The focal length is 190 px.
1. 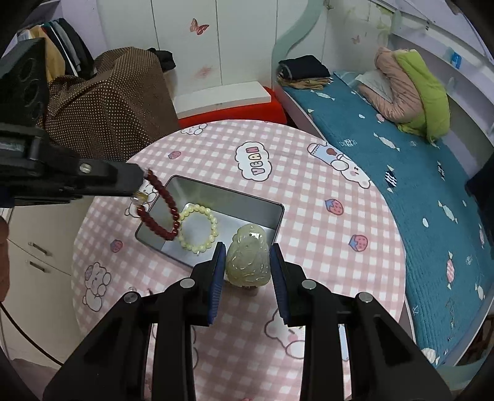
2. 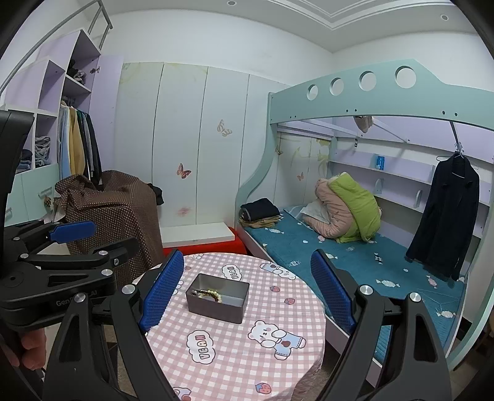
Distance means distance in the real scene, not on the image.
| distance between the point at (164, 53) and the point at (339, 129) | 176 centimetres |
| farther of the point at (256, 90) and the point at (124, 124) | the point at (256, 90) |
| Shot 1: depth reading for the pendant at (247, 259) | 12 centimetres |
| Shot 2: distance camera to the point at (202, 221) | 174 centimetres |
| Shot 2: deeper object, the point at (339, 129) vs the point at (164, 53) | the point at (339, 129) |
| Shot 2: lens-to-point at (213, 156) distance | 162 centimetres |
